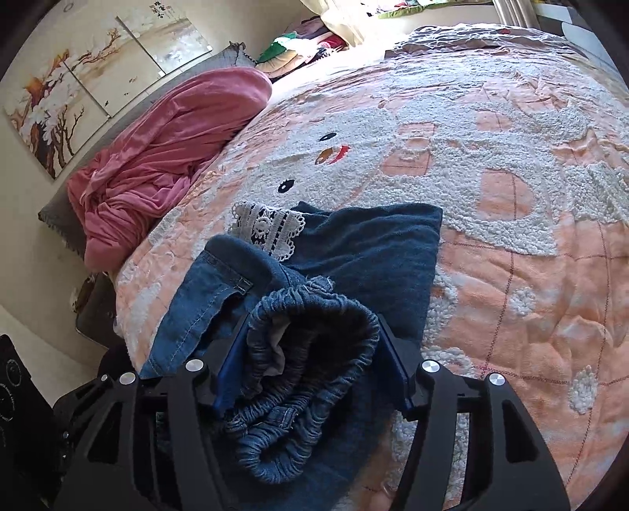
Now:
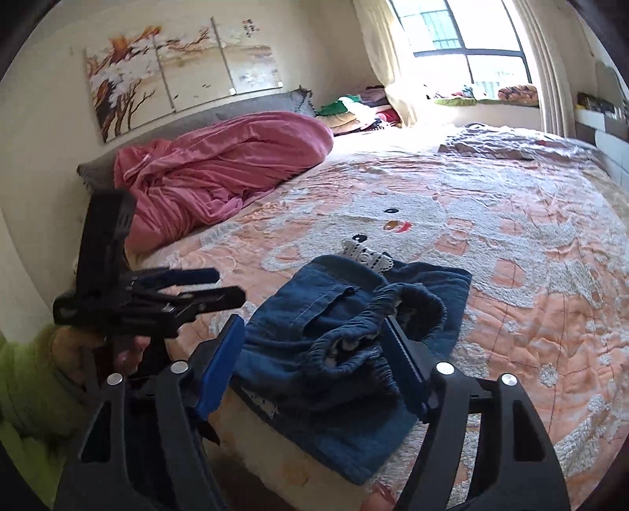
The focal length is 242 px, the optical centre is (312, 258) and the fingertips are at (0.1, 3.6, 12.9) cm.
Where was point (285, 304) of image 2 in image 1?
[169, 331]
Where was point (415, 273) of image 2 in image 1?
[341, 230]
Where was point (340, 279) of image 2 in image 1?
[232, 274]
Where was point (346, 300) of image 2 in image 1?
[231, 317]
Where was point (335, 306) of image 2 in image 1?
[218, 330]
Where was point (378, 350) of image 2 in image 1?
[248, 414]
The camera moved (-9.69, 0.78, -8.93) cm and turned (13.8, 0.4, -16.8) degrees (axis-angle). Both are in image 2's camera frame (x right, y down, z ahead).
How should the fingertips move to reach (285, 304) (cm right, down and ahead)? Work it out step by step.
Match in image 1: (169, 331)
Lens distortion: too large to triangulate
Depth ≈ 22.2 cm
Right of the camera = (x - centre x) × depth / focal length = (285 - 312) × 22.2 / 242 = -2.5 cm
Down from the camera = (y - centre y) × depth / focal length = (304 - 258) × 22.2 / 242 = 4.2 cm
Offset = (right, down, depth) - fingertips = (-2.5, 4.2, 22.2) - (0.1, 3.6, 12.9) = (-2.6, 0.6, 9.3) cm
Is that point where the fingertips would close? no
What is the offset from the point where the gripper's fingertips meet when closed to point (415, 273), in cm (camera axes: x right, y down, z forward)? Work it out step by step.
Match in image 1: (341, 230)
Lens distortion: too large to triangulate
Depth ≈ 25.1 cm
Right of the camera ≈ 11.4 cm
Down from the camera ≈ 1.7 cm
Offset = (right, down, depth) - fingertips = (11.4, 1.7, 25.1) - (0.1, 3.6, 12.9) = (11.3, -1.9, 12.2) cm
Is that point where the fingertips would close? no
